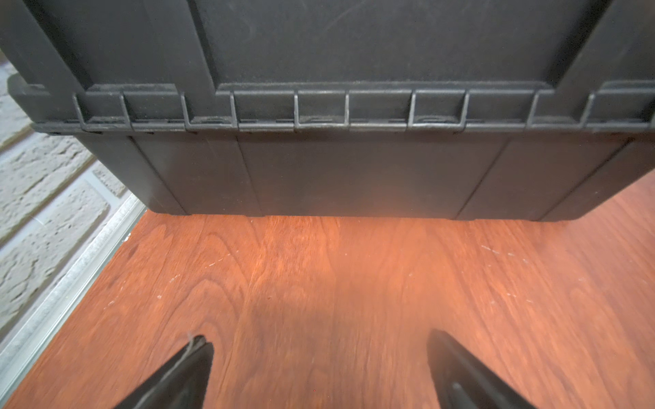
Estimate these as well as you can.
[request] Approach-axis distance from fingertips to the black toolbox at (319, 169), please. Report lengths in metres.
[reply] 0.090
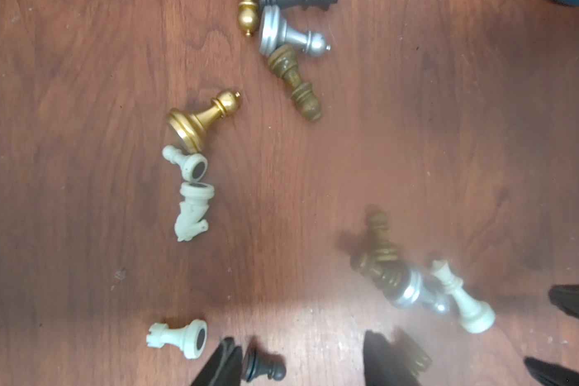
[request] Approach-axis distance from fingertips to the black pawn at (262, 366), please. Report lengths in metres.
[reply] 0.032
